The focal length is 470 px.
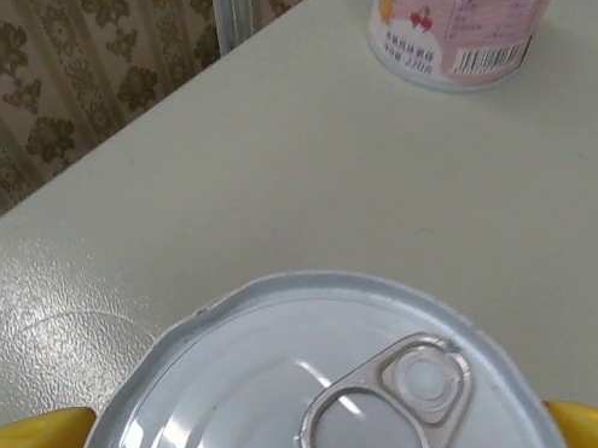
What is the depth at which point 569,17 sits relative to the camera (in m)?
0.239

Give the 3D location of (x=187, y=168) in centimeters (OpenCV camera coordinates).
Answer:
(-4.2, -2.1, 18.1)

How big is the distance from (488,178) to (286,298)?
11.9 centimetres

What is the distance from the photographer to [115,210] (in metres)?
0.170

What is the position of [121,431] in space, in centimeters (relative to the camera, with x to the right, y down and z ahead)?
(-3.0, 3.5, 7.9)

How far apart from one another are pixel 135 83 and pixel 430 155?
610 mm

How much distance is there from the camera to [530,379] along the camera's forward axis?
0.136 m

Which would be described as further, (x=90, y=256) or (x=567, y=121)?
(x=567, y=121)

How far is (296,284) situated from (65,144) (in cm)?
66.6

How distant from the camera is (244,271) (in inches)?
6.17

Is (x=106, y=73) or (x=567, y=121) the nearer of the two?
(x=567, y=121)

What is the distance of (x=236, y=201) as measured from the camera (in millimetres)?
173

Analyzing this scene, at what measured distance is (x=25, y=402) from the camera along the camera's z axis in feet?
0.434

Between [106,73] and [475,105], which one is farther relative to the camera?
[106,73]

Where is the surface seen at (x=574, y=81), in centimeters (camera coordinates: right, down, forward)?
(12.5, -6.4, 21.1)

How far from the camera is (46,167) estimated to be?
661 mm

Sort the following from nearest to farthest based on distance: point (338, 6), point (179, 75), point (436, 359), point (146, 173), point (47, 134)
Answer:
1. point (436, 359)
2. point (146, 173)
3. point (338, 6)
4. point (47, 134)
5. point (179, 75)

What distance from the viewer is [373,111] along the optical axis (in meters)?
0.200

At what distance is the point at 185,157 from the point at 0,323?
84 mm

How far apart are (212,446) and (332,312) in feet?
0.106

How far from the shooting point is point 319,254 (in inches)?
6.33

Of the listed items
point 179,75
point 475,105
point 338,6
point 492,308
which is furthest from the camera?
point 179,75

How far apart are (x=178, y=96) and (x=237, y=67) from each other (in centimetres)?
3.1
